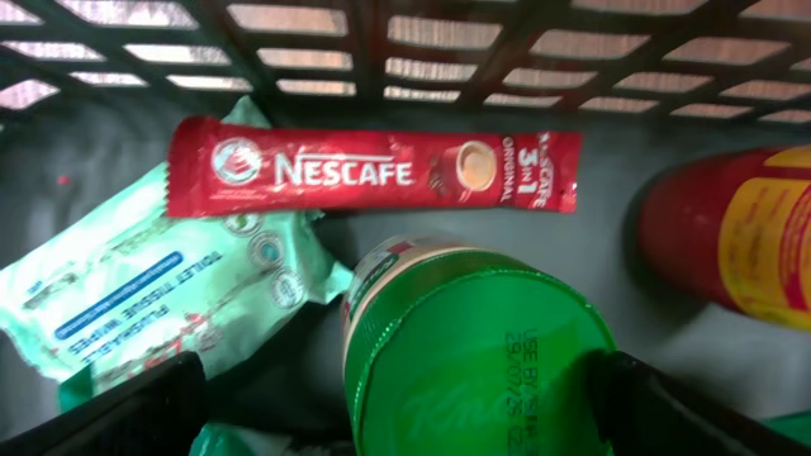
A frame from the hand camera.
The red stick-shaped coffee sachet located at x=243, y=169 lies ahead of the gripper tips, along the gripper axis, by 5.6 centimetres.
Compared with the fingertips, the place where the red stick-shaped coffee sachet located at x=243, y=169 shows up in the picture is higher.
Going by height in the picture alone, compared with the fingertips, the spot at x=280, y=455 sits lower.
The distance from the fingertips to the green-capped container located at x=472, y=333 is 2.0 centimetres.
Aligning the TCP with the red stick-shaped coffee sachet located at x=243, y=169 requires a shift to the left.
